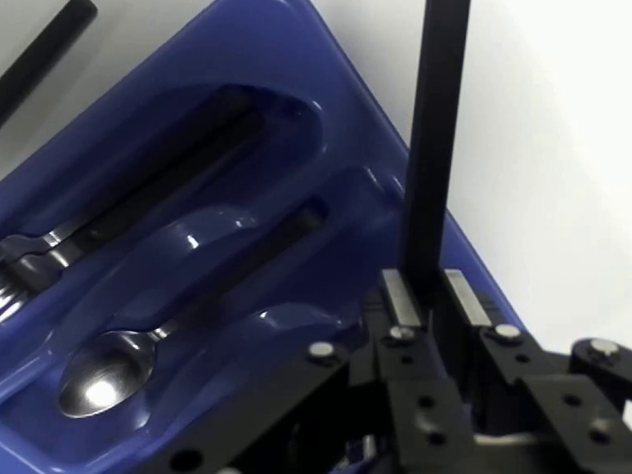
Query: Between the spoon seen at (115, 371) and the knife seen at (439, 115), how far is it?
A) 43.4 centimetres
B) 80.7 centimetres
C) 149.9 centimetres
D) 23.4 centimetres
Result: D)
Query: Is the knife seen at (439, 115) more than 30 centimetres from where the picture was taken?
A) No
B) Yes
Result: A)
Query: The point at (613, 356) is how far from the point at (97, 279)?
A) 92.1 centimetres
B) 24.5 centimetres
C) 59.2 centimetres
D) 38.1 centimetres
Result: B)
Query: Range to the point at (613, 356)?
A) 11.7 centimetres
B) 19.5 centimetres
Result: A)
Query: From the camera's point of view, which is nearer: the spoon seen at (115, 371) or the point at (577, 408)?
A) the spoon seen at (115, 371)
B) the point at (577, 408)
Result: B)
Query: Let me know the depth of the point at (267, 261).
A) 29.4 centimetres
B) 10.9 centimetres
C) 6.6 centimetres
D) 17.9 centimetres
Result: A)
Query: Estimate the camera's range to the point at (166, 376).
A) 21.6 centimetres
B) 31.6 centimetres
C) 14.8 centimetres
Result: B)
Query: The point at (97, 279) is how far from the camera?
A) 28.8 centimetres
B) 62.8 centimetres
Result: A)
